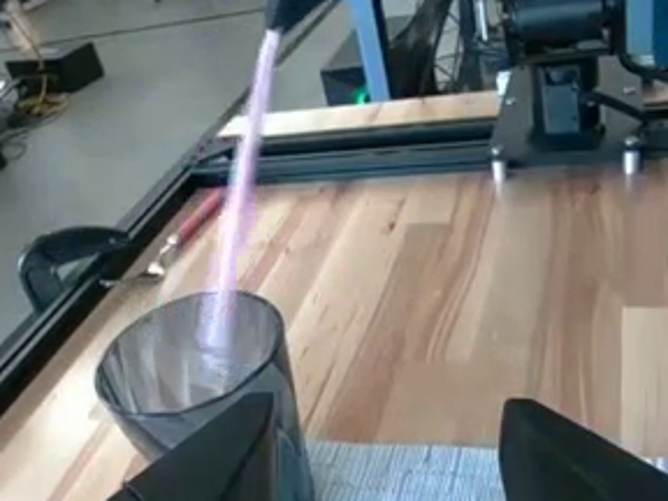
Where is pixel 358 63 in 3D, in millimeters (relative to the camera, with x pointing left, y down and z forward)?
(-72, -547, 2259)

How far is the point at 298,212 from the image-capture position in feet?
2.480

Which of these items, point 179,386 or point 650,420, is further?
point 650,420

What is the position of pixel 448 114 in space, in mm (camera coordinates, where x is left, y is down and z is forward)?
(-128, -150, 853)

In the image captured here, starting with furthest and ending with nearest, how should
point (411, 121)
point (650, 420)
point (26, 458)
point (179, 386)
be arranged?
point (411, 121)
point (26, 458)
point (650, 420)
point (179, 386)

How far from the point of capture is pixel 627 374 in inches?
18.19

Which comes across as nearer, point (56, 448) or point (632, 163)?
point (56, 448)

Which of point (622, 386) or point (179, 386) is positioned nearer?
point (179, 386)

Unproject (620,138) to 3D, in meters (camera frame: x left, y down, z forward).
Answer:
(-0.259, -0.101, 0.687)

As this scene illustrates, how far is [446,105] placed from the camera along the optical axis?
88.6 centimetres

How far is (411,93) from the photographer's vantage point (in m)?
2.136

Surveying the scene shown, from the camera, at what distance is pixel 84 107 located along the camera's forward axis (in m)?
4.731

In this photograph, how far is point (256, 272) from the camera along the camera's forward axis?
673 millimetres

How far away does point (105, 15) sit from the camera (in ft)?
19.859

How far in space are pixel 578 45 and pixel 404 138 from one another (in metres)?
0.216

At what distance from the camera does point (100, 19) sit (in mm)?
5969

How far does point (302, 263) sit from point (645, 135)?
332 millimetres

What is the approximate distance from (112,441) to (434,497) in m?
0.233

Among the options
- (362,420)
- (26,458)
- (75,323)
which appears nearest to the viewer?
(362,420)

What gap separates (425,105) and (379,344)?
1.442 feet

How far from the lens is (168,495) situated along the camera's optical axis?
71 mm

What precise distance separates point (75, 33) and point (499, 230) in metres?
5.838

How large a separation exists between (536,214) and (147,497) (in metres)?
0.613
